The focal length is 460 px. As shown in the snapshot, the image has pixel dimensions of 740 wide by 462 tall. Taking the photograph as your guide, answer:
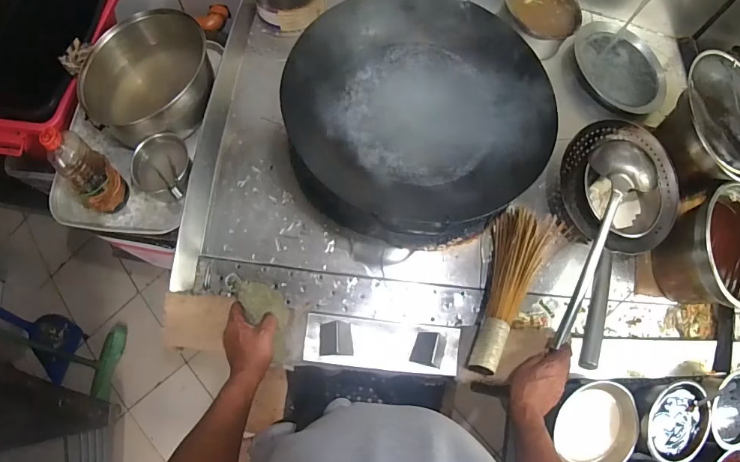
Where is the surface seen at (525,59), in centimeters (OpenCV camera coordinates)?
(25.9, -28.7, 70.2)

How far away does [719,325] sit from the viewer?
75.5cm

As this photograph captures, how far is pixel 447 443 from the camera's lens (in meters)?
0.403

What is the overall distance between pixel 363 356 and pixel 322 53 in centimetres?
49.3

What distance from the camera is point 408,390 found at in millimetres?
1377

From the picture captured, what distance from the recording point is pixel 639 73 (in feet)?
2.916

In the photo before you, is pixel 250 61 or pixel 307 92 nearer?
pixel 307 92

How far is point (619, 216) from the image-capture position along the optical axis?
77.2 cm

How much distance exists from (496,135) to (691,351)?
122.2cm

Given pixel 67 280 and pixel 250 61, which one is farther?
pixel 67 280

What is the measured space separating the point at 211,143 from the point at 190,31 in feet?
0.878

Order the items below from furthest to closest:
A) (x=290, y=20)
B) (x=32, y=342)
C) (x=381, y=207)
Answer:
(x=32, y=342) > (x=290, y=20) > (x=381, y=207)

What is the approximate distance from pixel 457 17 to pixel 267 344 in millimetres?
633

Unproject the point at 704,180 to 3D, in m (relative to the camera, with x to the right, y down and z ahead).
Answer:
(0.655, -0.100, 0.727)

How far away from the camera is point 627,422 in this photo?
0.667 meters

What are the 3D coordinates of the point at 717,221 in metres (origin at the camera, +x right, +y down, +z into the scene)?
(1.700, -0.051, 1.783)

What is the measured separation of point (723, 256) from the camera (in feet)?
6.334

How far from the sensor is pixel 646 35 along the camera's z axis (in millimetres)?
940

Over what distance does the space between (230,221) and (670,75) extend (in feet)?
3.496

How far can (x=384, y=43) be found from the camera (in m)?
0.761

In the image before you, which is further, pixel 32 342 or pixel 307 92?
pixel 32 342

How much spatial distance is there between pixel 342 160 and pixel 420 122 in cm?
15.8

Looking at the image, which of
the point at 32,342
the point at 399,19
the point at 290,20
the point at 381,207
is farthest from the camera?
the point at 32,342
